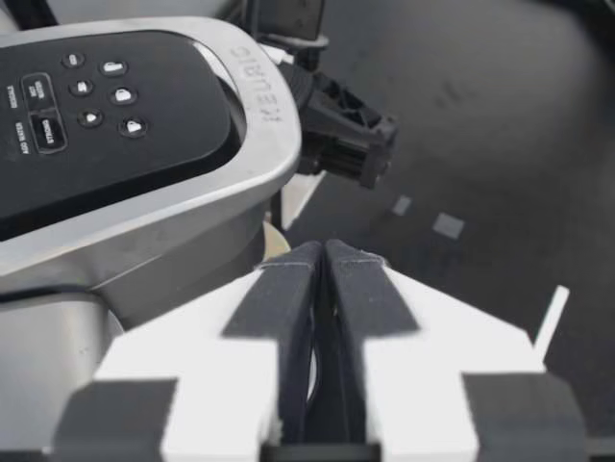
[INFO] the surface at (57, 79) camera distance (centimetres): 22.8
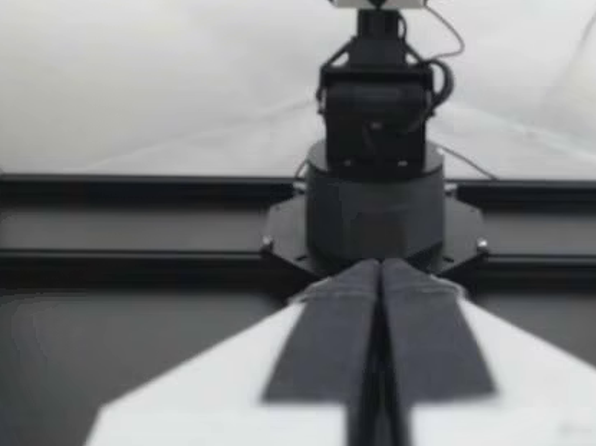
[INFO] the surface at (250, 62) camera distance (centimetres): 87.9
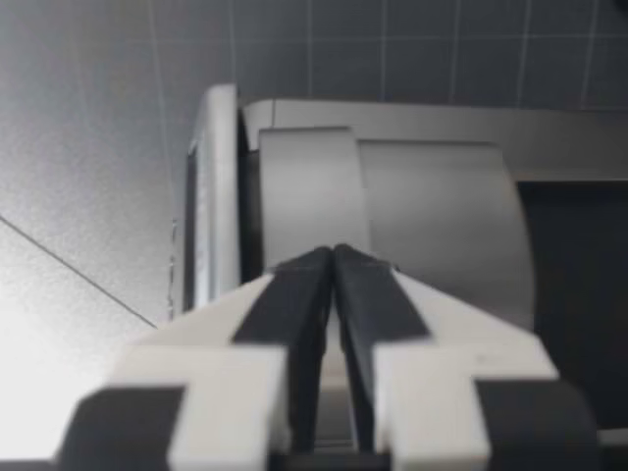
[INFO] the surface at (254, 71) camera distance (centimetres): 39.6
